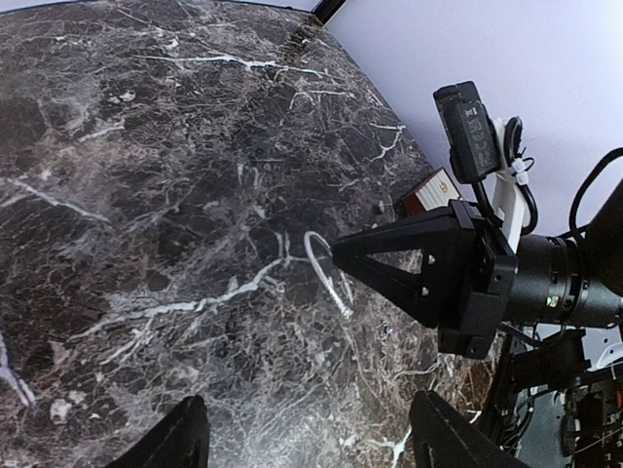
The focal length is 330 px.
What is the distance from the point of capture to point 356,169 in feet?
1.351

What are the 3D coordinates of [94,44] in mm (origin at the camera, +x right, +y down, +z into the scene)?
(-210, -192, 253)

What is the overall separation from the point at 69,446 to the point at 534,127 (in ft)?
2.378

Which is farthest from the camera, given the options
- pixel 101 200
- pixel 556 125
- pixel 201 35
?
pixel 556 125

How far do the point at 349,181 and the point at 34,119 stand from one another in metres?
0.335

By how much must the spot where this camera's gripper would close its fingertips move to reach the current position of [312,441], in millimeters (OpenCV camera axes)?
(5, 109, 139)

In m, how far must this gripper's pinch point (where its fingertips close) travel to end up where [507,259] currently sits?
0.117

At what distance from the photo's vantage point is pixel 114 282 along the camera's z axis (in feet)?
0.649

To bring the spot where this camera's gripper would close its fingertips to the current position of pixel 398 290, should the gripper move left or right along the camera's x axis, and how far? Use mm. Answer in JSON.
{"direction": "right", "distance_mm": 57}

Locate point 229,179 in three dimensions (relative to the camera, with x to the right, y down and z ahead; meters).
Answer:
(-0.065, -0.049, 0.289)

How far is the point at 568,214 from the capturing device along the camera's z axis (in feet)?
1.604

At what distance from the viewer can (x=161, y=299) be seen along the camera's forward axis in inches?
8.40

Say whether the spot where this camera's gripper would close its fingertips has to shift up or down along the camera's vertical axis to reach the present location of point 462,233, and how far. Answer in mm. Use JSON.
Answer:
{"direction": "up", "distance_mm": 55}

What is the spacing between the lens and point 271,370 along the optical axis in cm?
23.9

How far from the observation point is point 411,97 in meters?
0.606

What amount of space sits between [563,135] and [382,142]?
1.131ft

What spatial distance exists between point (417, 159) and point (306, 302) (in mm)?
364

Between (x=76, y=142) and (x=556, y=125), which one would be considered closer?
(x=76, y=142)

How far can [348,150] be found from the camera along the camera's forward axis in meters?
0.417

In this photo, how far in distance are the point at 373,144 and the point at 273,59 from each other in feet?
0.608

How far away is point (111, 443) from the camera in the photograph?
15.3 centimetres

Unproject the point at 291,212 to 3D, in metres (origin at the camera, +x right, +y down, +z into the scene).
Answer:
(-0.011, -0.022, 0.317)

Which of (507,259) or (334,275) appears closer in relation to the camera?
(507,259)

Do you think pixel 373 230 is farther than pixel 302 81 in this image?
No

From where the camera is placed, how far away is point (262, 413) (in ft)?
0.721

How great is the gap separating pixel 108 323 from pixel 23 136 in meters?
0.159

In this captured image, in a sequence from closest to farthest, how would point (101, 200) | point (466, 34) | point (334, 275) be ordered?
point (101, 200)
point (334, 275)
point (466, 34)
